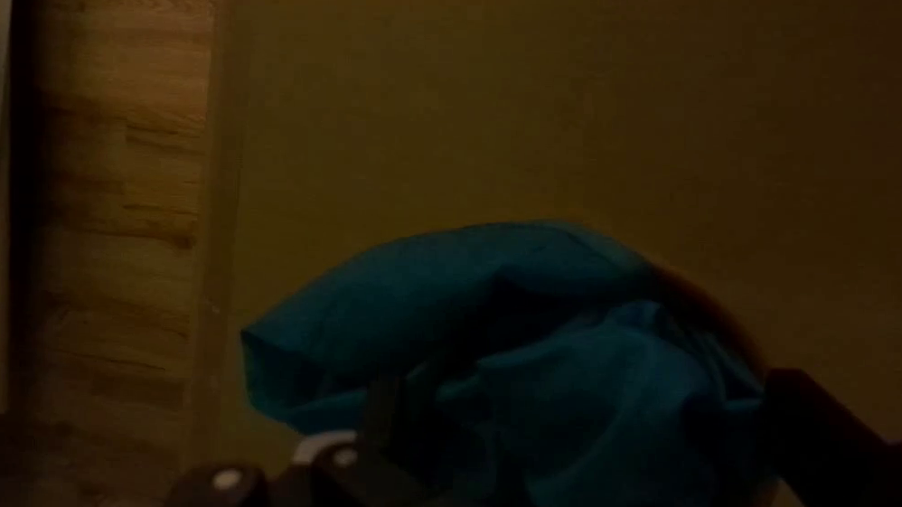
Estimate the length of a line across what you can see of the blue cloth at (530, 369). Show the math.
Physical size ≈ 12.8 cm
Endpoints: (322, 276), (764, 473)
Apparent size = sqrt((764 - 322)^2 + (473 - 276)^2) = 484 px
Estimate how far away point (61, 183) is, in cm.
113.9
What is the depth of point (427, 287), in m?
0.166
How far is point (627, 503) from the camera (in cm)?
14.6
